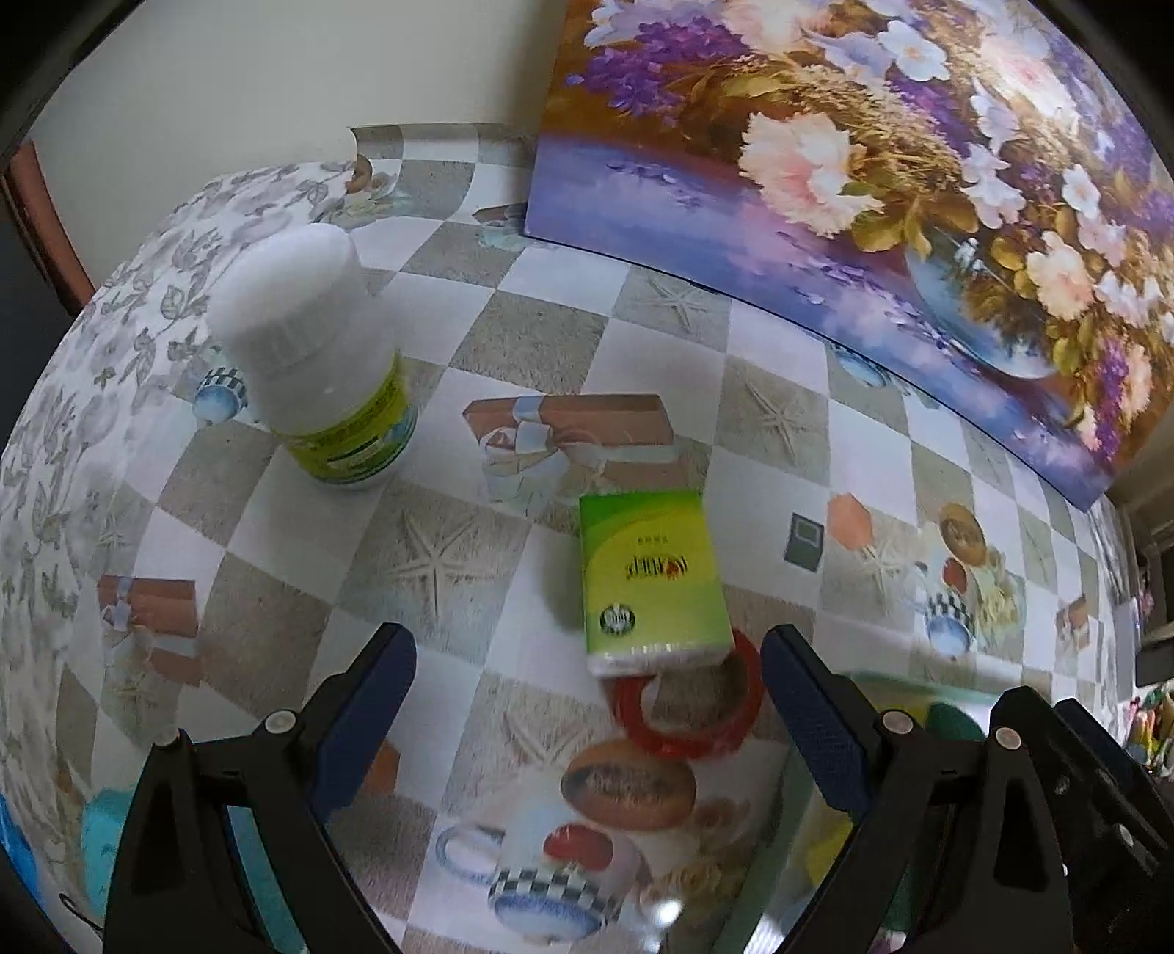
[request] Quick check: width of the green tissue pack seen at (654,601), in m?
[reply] Something like 0.05m.
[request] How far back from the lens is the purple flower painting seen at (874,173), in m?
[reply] That's 0.16m.
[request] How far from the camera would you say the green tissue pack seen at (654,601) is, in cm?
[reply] 14cm, roughly.
